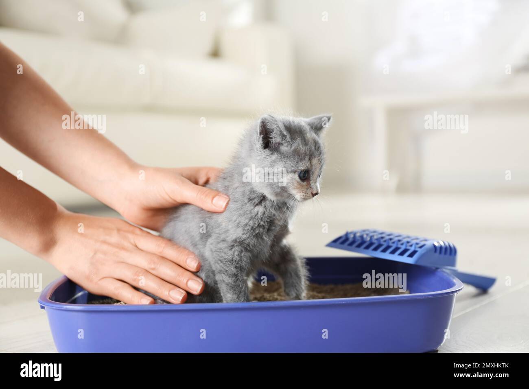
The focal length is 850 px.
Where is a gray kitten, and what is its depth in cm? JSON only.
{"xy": [255, 210], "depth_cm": 90.5}
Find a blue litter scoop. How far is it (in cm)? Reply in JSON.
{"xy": [407, 252], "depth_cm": 96.4}
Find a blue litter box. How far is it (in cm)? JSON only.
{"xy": [267, 317], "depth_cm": 81.2}
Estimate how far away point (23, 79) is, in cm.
102.2
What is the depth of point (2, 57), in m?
1.01
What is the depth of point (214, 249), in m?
0.91
